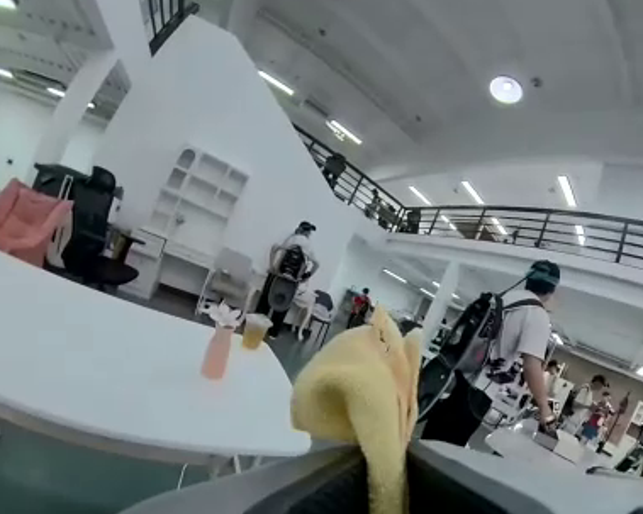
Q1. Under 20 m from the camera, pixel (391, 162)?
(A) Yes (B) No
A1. A

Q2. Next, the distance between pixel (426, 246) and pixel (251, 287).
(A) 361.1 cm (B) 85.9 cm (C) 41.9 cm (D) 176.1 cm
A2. A

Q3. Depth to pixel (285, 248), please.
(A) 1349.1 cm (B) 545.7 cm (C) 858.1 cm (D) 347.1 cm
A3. D

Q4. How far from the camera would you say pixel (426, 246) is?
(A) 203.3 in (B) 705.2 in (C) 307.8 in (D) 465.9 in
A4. A

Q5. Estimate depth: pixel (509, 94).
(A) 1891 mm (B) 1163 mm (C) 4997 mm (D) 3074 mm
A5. D

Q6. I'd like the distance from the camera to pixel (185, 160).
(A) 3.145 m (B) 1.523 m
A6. A

